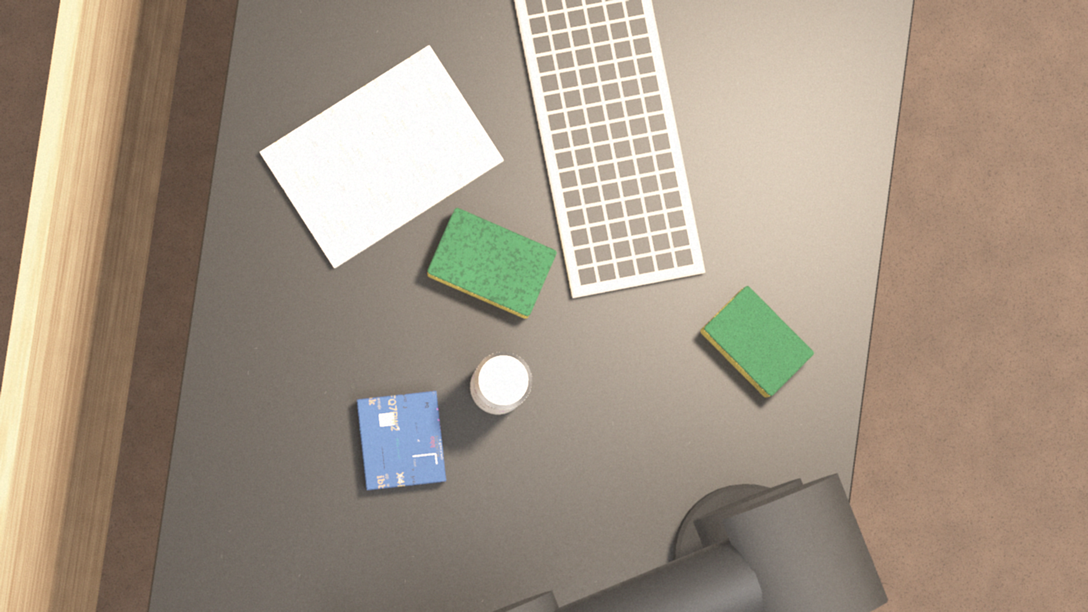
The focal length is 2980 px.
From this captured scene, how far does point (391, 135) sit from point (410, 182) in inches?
1.94

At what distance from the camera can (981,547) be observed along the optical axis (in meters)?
3.705

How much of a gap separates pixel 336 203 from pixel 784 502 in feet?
2.101

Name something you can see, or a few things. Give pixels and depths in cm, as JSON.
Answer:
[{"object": "sponge", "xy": [491, 262], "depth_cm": 283.3}]

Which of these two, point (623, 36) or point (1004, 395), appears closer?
point (623, 36)

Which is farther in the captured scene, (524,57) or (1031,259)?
(1031,259)

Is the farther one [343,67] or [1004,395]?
[1004,395]

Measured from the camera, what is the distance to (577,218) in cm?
286.2

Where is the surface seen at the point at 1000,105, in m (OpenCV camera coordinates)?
(0.574, -0.252, 3.746)

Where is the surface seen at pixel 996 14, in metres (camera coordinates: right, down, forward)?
(0.570, -0.367, 3.754)

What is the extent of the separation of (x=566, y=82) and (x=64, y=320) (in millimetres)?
537

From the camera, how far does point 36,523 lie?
2.884 metres

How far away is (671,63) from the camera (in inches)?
113.97

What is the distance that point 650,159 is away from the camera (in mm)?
2870

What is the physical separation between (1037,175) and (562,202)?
3.494 feet

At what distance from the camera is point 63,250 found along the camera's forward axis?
2.791 m

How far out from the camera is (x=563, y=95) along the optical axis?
2871mm

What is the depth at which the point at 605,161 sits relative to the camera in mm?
2870
